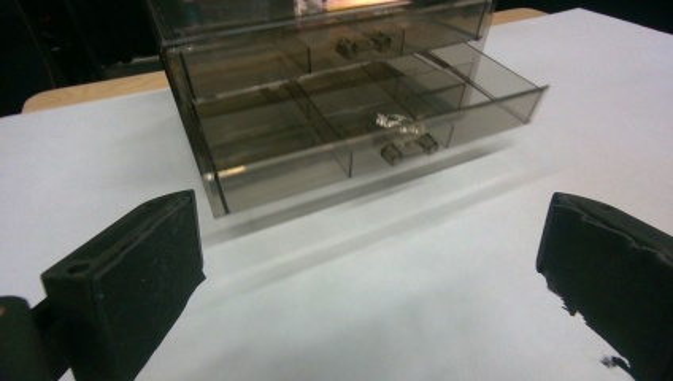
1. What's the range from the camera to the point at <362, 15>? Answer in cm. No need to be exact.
21
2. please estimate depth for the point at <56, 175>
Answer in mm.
256
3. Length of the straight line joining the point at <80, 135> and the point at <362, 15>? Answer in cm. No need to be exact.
26
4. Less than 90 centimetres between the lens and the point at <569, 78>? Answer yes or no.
Yes
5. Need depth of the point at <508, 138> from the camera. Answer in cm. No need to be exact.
29
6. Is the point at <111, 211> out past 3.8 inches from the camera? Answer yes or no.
Yes
